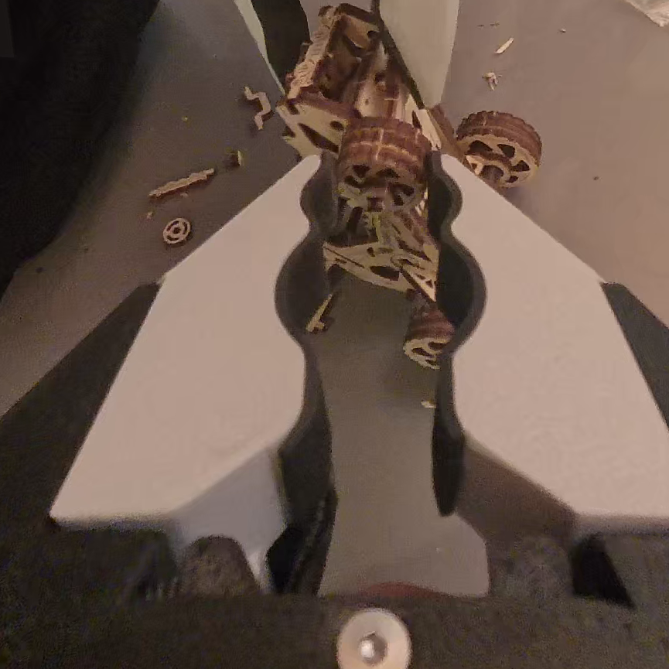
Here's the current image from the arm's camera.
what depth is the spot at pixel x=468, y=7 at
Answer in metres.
0.281 metres

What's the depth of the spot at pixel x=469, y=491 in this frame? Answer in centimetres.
7.6 centimetres

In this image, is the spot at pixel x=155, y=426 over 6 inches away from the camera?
No

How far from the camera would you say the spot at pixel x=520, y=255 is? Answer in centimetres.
9.8 centimetres

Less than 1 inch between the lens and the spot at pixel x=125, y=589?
No

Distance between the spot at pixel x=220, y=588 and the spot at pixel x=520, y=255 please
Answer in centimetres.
6.4 centimetres

